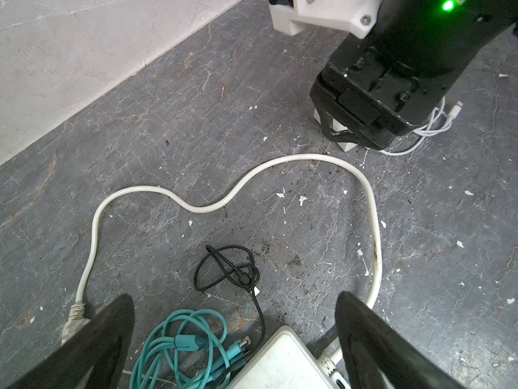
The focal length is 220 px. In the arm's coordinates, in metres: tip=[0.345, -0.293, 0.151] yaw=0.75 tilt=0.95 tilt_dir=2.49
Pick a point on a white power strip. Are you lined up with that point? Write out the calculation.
White power strip: at (283, 366)
Going straight down, the gripper lands at: (263, 306)
Offset right in the image: about 0.016 m
Offset up in the image: about -0.039 m
Image right, in the arm's axes = (cos(yaw), sin(yaw)) = (cos(0.75), sin(0.75)) = (0.732, 0.682)
Image up, in the arm's axes = (-sin(yaw), cos(yaw)) = (-0.682, 0.732)
Move = offset right * image right + offset up * image up = 0.016 * (0.732, 0.682) + (-0.039) * (-0.682, 0.732) = (0.038, -0.018) m
New position = tip + move = (0.345, -0.293) + (0.038, -0.018) = (0.383, -0.311) m
Length of the move = sqrt(0.038^2 + (-0.018)^2) = 0.042 m
Lined up (within 0.02 m)? 0.042 >= 0.02, so no
